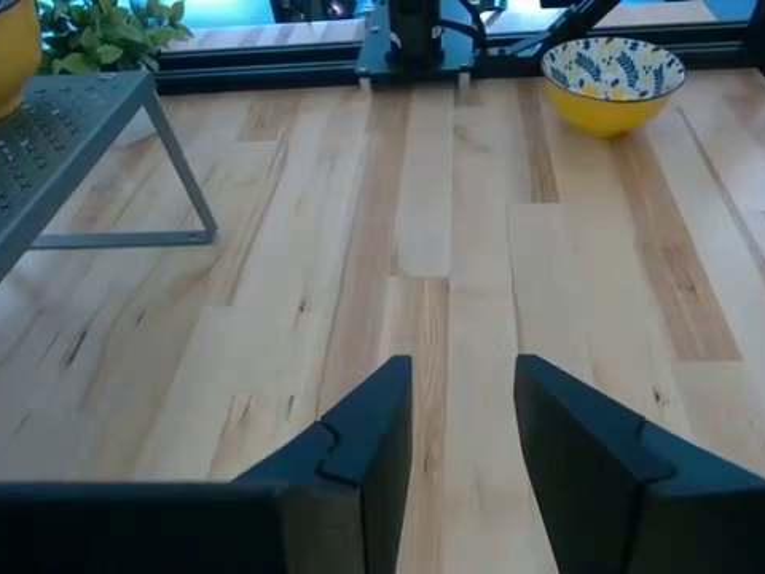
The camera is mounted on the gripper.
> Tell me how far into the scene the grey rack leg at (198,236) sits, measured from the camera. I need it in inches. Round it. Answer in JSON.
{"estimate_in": 16}
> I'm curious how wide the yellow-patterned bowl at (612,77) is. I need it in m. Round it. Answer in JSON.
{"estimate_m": 0.12}
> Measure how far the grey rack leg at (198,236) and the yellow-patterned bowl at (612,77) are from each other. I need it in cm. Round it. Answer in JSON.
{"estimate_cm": 40}
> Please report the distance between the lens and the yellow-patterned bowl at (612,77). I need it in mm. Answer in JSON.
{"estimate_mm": 491}
